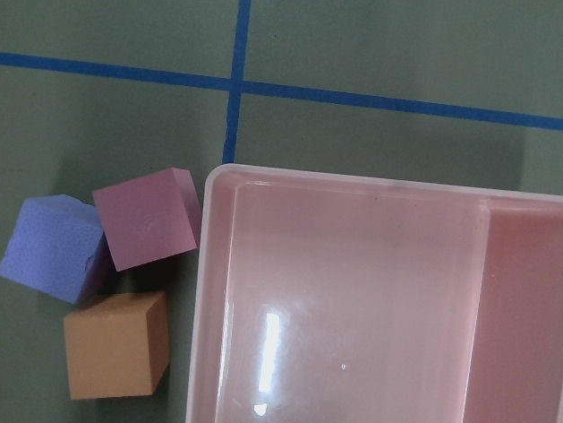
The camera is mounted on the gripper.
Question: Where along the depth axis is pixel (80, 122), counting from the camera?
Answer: The camera is 34.5 cm from pixel (80, 122).

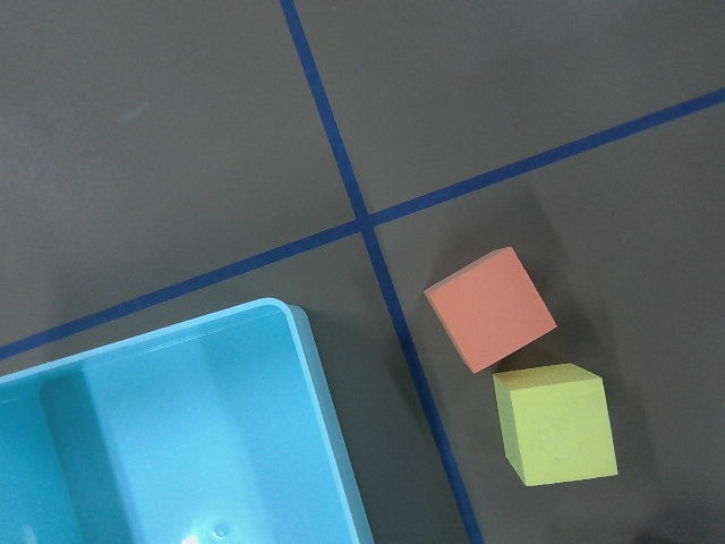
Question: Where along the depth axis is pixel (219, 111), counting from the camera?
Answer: The camera is 41.0 cm from pixel (219, 111).

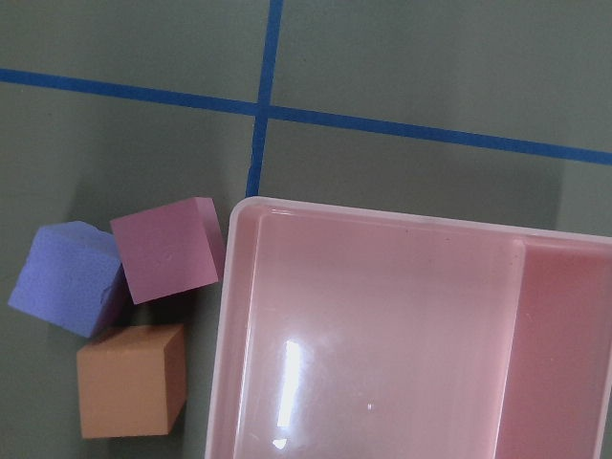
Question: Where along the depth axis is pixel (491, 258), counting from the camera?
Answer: The camera is 36.9 cm from pixel (491, 258).

